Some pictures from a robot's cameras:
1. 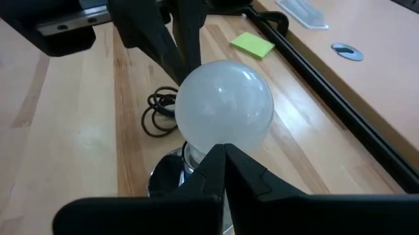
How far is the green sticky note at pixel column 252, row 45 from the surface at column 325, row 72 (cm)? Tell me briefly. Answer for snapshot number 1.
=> Roughly 15.9 cm in a straight line.
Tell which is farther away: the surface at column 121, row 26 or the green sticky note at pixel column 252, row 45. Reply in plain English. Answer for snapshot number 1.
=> Looks like the green sticky note at pixel column 252, row 45.
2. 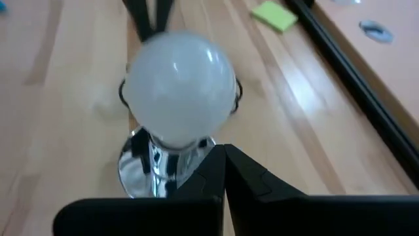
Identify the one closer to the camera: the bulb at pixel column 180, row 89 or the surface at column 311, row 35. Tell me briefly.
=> That would be the bulb at pixel column 180, row 89.
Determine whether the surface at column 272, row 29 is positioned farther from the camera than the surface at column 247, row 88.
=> Yes
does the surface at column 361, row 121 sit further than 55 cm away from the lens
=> No
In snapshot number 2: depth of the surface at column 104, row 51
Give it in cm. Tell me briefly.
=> About 28.6 cm.
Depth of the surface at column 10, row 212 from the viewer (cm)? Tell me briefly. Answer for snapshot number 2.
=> Around 17.4 cm.
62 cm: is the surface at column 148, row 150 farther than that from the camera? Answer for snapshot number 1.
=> No
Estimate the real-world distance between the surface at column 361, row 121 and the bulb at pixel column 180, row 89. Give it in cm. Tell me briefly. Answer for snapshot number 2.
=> 30.9 cm
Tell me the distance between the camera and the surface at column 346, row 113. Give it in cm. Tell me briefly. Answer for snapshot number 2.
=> It's roughly 31.4 cm from the lens.
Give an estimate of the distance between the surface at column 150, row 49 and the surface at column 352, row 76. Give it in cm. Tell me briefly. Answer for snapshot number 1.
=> It's about 42.4 cm.
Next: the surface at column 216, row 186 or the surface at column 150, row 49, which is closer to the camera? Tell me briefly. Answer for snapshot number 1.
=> Closer: the surface at column 216, row 186
